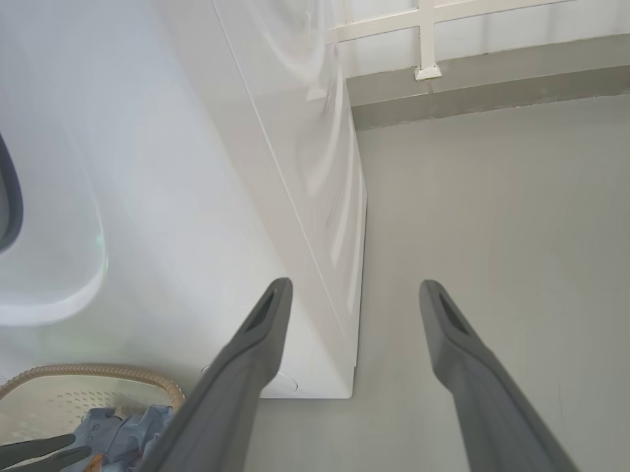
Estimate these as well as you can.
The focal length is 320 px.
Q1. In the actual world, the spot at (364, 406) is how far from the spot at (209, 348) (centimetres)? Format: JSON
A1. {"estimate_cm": 20.2}

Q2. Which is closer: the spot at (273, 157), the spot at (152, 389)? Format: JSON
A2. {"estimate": "spot at (273, 157)"}

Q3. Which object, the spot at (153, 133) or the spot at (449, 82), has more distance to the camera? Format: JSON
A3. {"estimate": "spot at (449, 82)"}

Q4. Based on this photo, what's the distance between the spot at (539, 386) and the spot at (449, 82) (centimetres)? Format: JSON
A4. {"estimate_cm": 75.2}

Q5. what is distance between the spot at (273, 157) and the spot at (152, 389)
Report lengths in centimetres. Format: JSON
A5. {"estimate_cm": 27.7}

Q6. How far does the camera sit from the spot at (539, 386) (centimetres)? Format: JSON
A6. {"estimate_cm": 33.1}

